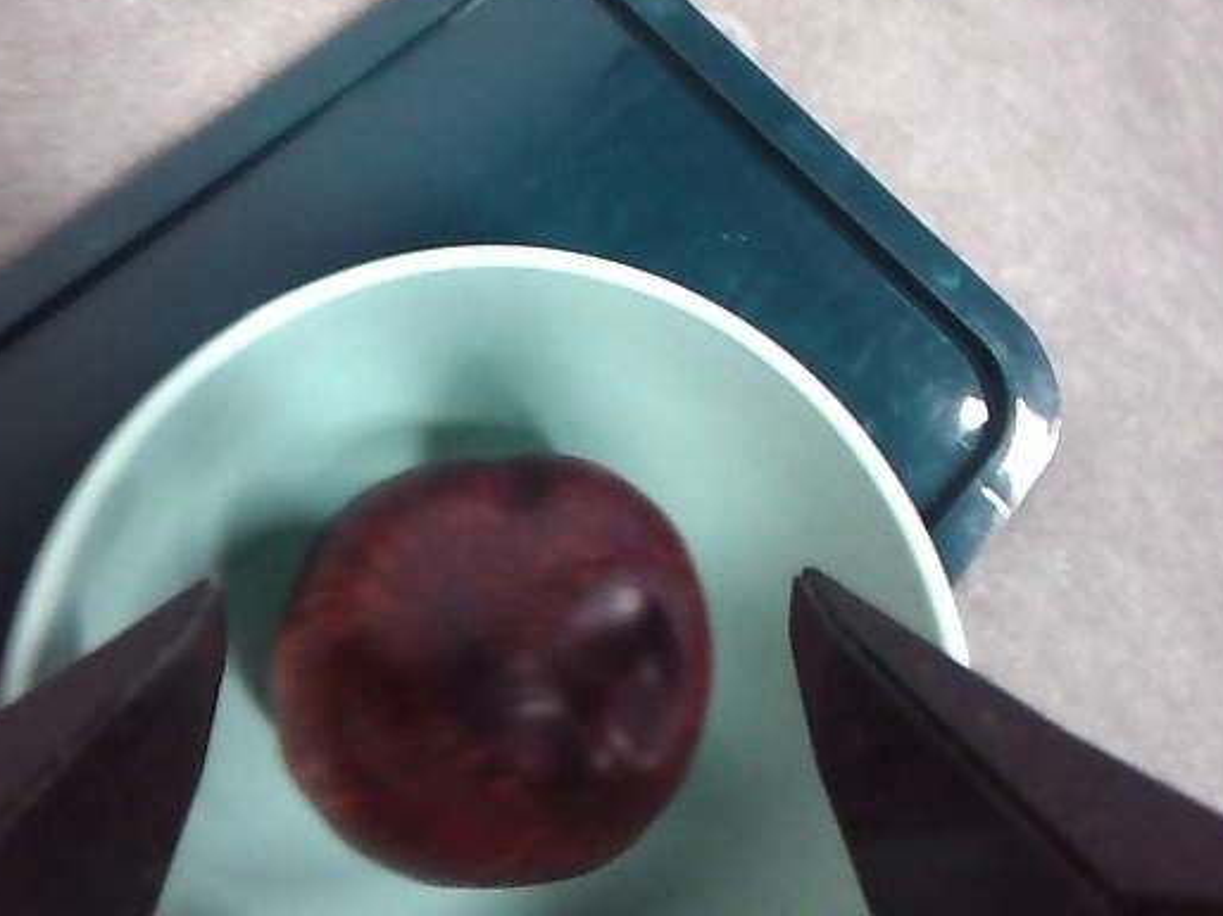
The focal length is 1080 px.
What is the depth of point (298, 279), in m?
0.206
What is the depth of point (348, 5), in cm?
23.1
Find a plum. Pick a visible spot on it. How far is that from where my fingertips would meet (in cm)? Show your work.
Where the fingertips would meet: pixel (521, 606), depth ≈ 12.3 cm
Plum: pixel (498, 667), depth ≈ 13.2 cm
Ahead = object depth - fingertip depth = 13.2 - 12.3 = 0.9 cm
Right of the fingertips ≈ -0.3 cm
Down from the fingertips ≈ 1.0 cm
Straight-line distance = sqrt(ahead^2 + right^2 + down^2) = sqrt(0.9^2 + (-0.3)^2 + 1.0^2) = 1.4 cm
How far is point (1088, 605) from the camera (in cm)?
21.9
